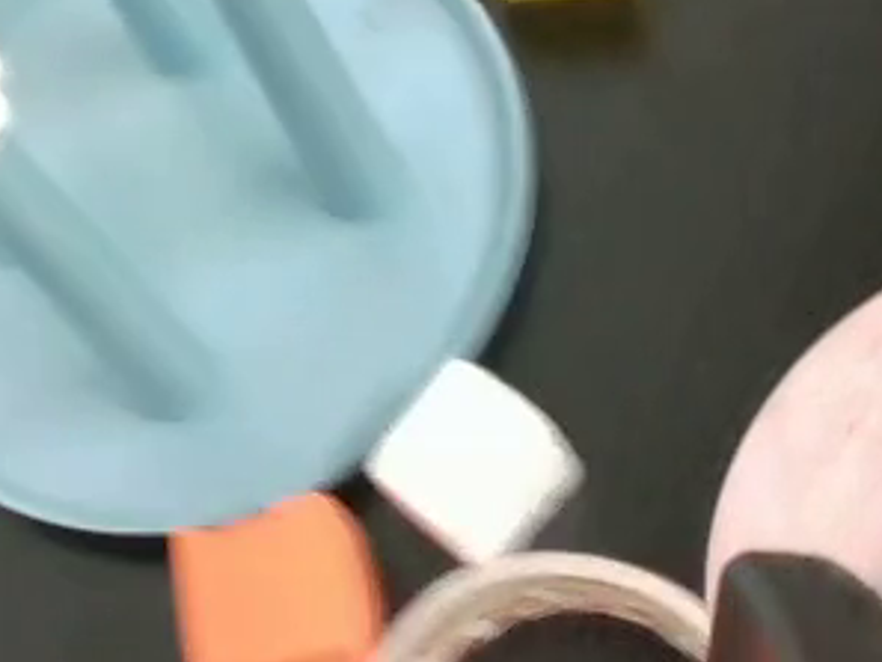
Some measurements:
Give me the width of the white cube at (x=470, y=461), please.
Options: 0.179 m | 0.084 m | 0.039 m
0.039 m
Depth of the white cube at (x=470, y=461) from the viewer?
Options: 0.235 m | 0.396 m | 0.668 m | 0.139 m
0.396 m
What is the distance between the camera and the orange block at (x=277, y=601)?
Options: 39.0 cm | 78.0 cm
39.0 cm
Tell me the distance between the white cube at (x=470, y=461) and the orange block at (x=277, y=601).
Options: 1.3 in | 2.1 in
2.1 in
